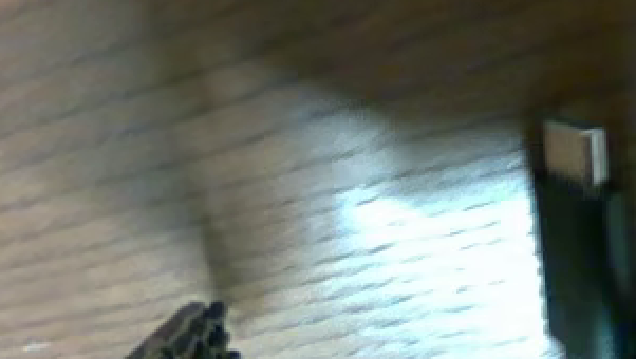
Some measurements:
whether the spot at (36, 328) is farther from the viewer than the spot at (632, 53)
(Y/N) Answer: Y
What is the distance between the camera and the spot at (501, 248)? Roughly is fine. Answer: 9 centimetres
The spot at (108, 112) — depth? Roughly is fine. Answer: 9 centimetres
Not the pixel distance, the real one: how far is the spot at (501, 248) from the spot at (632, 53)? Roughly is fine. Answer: 3 centimetres
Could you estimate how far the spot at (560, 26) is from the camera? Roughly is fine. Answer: 7 centimetres
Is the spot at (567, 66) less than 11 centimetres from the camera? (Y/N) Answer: Y
